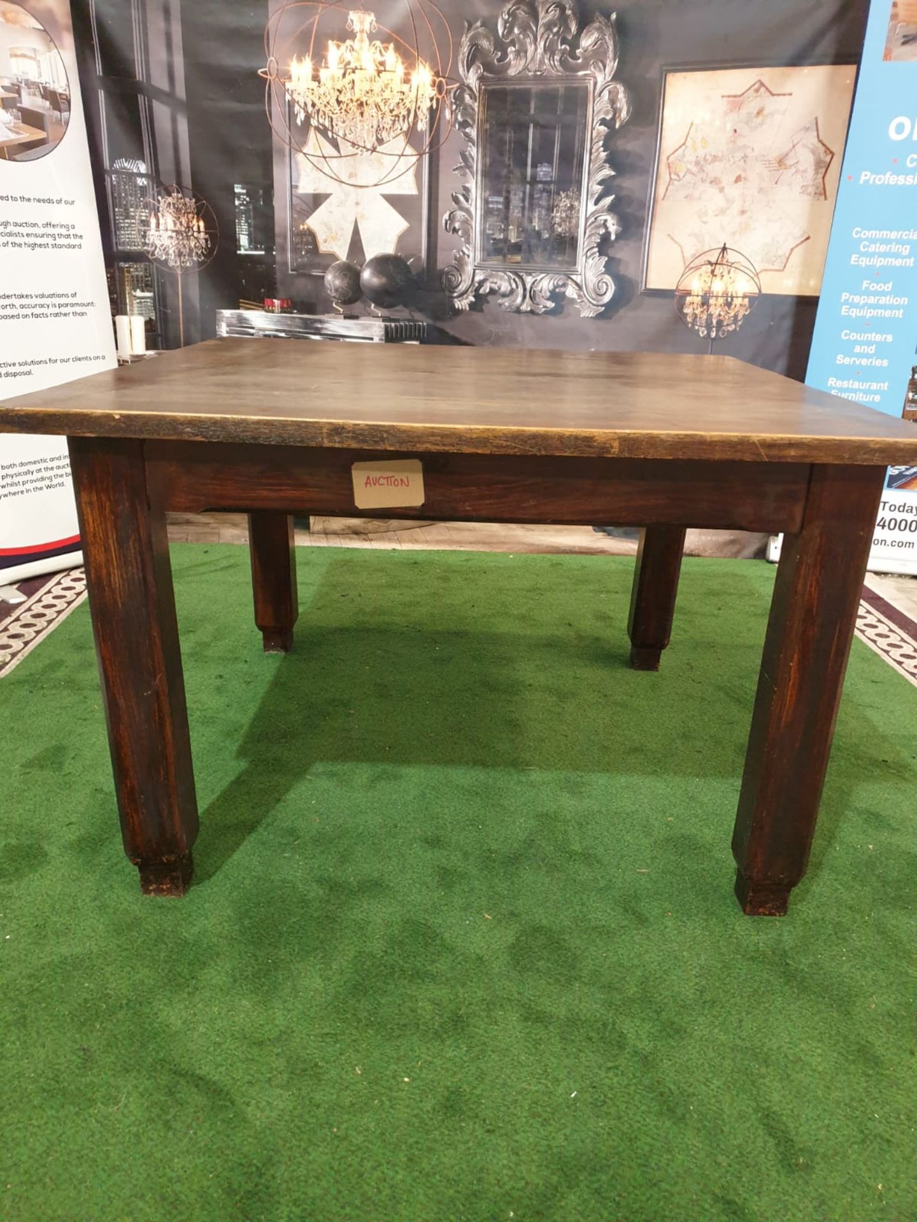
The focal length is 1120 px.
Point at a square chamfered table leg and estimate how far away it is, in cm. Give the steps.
Position in the image: (136, 657)
Edges: (107, 442), (169, 892)
Span in the image = √((169 - 107)² + (892 - 442)²) = 454 px
True span ≈ 68.2 cm
Distance = focal length · true span / span in the image = 1120 · 68.2 / 454 = 168.2 cm
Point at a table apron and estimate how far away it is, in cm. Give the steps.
Position in the image: (481, 485)
Edges: (148, 475), (803, 500)
Span in the image = √((803 - 148)² + (500 - 475)²) = 655 px
True span ≈ 93.3 cm
Distance = focal length · true span / span in the image = 1120 · 93.3 / 655 = 159.5 cm
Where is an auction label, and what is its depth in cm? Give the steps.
Position in the image: (388, 484)
Edges: (353, 487), (422, 482)
Span in the image = √((422 - 353)² + (487 - 482)²) = 69 px
True span ≈ 9.7 cm
Distance = focal length · true span / span in the image = 1120 · 9.7 / 69 = 157.4 cm
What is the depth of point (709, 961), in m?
1.72
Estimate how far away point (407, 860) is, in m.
1.90
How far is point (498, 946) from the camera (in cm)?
173.5
